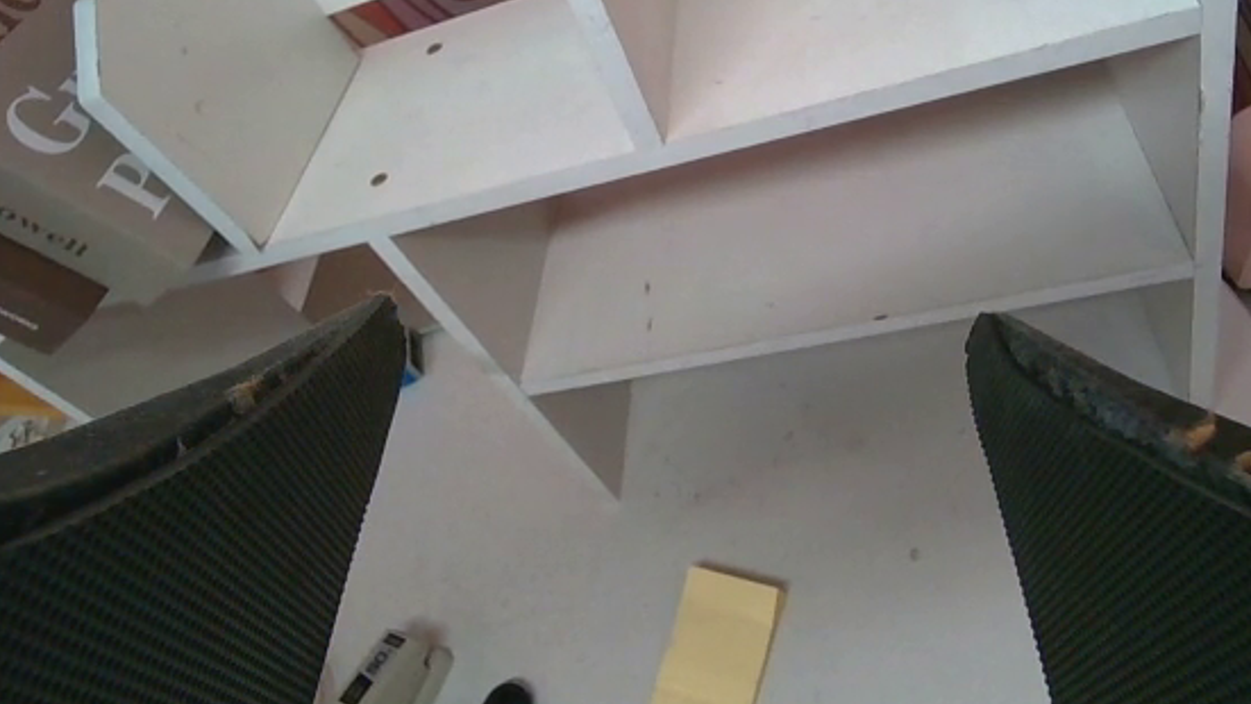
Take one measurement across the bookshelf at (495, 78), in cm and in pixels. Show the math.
Real size ~ 40.3 cm
Opposite edges: (80, 78), (1229, 78)
Size in the image = 1229 - 80 = 1149 px
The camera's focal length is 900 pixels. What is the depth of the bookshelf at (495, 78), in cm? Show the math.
Distance = focal length * real size / size in the image = 900 * 40.3 / 1149 = 31.6 cm
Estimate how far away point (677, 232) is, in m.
0.483
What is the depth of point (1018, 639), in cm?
40.4
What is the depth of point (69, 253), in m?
0.359
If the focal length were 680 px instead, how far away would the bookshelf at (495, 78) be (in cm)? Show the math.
Distance = focal length * real size / size in the image = 680 * 40.3 / 1149 = 23.9 cm
